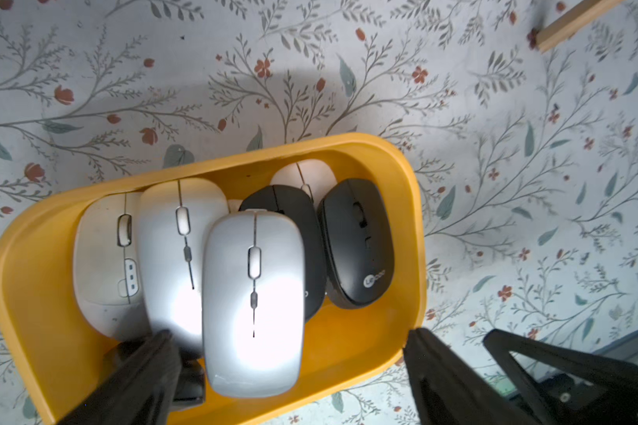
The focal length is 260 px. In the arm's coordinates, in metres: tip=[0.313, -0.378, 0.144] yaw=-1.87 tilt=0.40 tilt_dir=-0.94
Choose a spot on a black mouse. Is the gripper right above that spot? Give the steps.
Black mouse: pixel (356, 231)
Going straight down, the gripper lands at: (268, 286)
Gap right in the picture ≈ 0.065 m
Gap up in the picture ≈ 0.014 m
Picture right, in the arm's axes = (cos(yaw), sin(yaw)) = (cos(-1.87), sin(-1.87)) = (-0.295, -0.956)
Picture up, in the arm's axes = (-sin(yaw), cos(yaw)) = (0.956, -0.295)
Move = gap right * picture right + gap up * picture up = 0.065 * (-0.295, -0.956) + 0.014 * (0.956, -0.295) = (-0.006, -0.066) m
Goal = tip + move = (0.313, -0.378) + (-0.006, -0.066) = (0.307, -0.444) m
Distance to move = sqrt((-0.006)^2 + (-0.066)^2) = 0.066 m
Lined up (within 0.02 m)? 0.066 >= 0.02, so no
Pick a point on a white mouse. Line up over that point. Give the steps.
White mouse: pixel (106, 270)
Going straight down, the gripper lands at: (268, 286)
Gap right in the picture ≈ -0.091 m
Gap up in the picture ≈ -0.002 m
Picture right, in the arm's axes = (cos(yaw), sin(yaw)) = (cos(-1.87), sin(-1.87)) = (-0.295, -0.956)
Picture up, in the arm's axes = (-sin(yaw), cos(yaw)) = (0.956, -0.295)
Move = gap right * picture right + gap up * picture up = -0.091 * (-0.295, -0.956) + (-0.002) * (0.956, -0.295) = (0.025, 0.088) m
Goal = tip + move = (0.313, -0.378) + (0.025, 0.088) = (0.338, -0.290) m
Distance to move = sqrt(0.025^2 + 0.088^2) = 0.091 m
Lined up already (within 0.02 m)? 0.091 >= 0.02, so no
